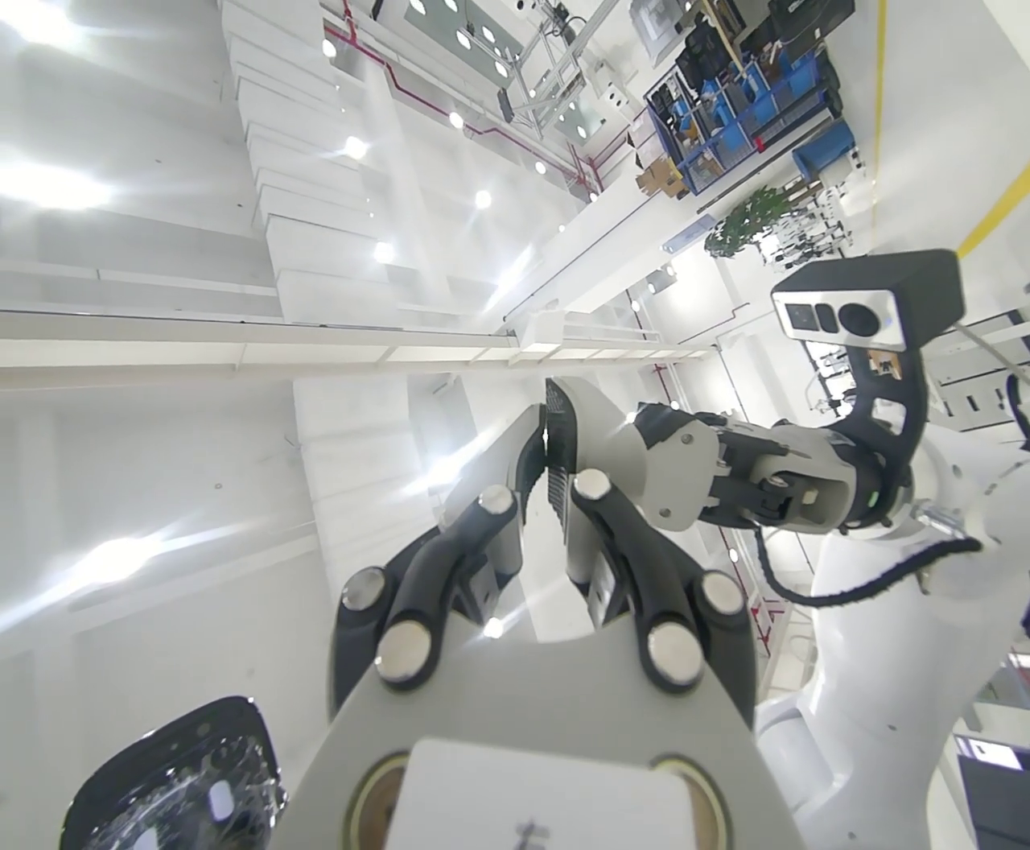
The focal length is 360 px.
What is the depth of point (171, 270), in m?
3.548
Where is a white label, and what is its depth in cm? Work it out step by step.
Pixel: (463, 795)
Endpoints: (401, 794), (688, 794)
Apparent span = 688 - 401 = 287 px
Real span ~ 3.6 cm
Distance = focal length * real span / apparent span = 360 * 3.6 / 287 = 4.5 cm
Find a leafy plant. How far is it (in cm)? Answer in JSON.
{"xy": [756, 213], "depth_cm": 489.6}
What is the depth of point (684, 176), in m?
4.553
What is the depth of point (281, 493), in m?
3.832
